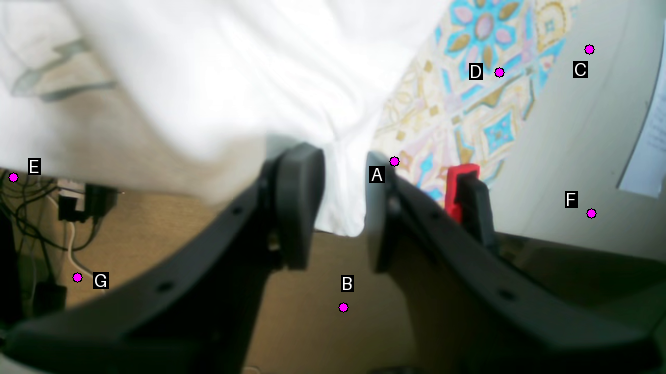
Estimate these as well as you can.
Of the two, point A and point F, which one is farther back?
Of point A and point F, the more distant from the viewpoint is point F.

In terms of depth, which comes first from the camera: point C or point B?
Of point C and point B, the one in front from the camera's view is point C.

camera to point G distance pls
Point G has a depth from the camera of 86.7 cm.

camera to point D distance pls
From the look of it, point D is 22.7 cm from the camera.

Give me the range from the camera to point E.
Point E sits 71.5 cm from the camera.

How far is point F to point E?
The distance from point F to point E is 120.5 cm.

